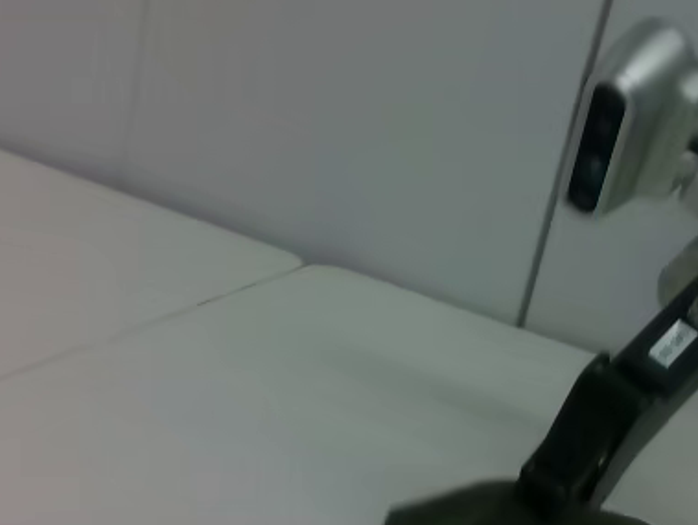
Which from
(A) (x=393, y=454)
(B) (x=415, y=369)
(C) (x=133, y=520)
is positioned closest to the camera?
(C) (x=133, y=520)

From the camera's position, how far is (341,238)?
89.8 centimetres

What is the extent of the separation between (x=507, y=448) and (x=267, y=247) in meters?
0.340

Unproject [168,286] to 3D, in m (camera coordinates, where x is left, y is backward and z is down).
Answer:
(0.121, -0.766, 0.016)

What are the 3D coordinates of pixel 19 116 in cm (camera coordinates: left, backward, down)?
(27.8, -98.6, -12.3)

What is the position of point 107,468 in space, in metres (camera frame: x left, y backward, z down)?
(0.109, -0.513, 0.094)

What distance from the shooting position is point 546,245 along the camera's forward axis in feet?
2.736

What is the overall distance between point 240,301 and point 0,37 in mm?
366

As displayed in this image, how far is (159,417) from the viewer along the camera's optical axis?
1.883 feet

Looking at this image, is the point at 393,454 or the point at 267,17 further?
the point at 267,17

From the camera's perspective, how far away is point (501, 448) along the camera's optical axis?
0.624m

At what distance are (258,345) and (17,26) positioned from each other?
42.3cm

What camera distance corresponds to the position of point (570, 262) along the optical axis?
2.723 ft

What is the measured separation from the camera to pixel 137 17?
3.031 ft

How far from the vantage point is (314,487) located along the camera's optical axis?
0.536m

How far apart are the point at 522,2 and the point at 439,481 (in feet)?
1.272

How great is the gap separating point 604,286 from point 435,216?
140mm

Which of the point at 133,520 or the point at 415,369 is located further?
the point at 415,369

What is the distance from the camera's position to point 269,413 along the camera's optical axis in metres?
0.607

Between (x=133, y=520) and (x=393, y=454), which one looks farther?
(x=393, y=454)

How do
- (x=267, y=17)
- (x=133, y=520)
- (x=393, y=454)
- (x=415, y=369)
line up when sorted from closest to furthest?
(x=133, y=520), (x=393, y=454), (x=415, y=369), (x=267, y=17)

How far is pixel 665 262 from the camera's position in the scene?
80.2 cm

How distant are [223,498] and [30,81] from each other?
570mm
